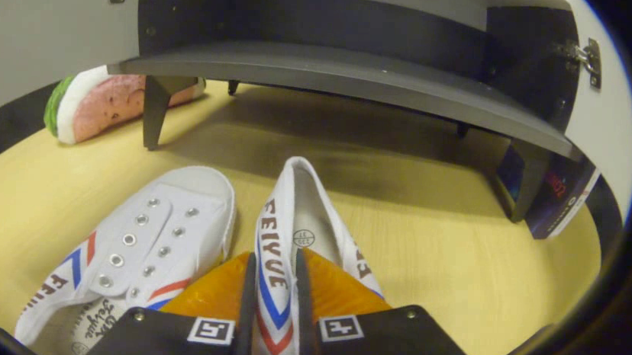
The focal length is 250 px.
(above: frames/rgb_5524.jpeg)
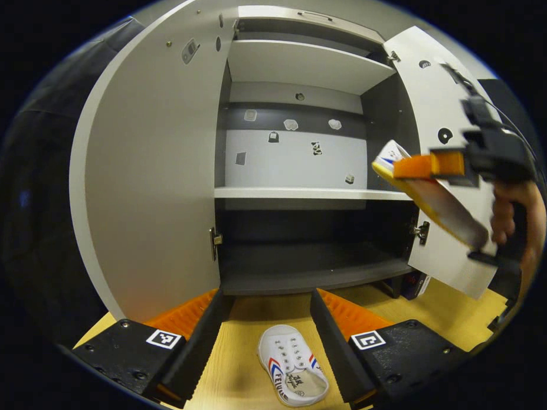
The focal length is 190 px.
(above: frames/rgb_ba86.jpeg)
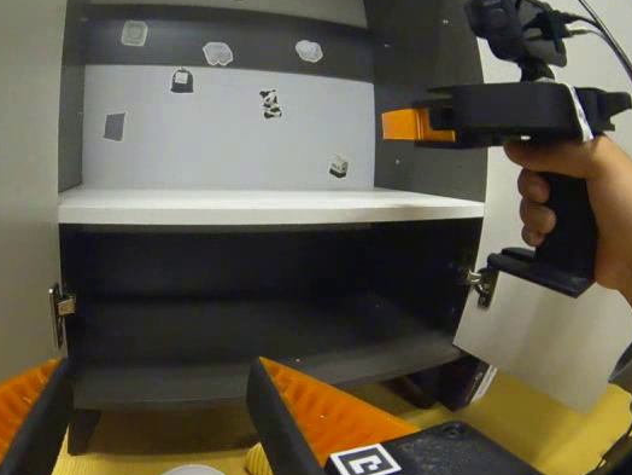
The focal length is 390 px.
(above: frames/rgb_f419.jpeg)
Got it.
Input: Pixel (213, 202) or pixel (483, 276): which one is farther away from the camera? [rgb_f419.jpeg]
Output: pixel (483, 276)
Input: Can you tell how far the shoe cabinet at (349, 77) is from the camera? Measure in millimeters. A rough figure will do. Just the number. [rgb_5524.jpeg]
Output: 153
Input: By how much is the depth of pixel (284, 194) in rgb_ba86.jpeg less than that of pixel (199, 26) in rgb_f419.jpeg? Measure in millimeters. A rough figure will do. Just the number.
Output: 165
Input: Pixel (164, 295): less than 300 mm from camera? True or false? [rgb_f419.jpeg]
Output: False.
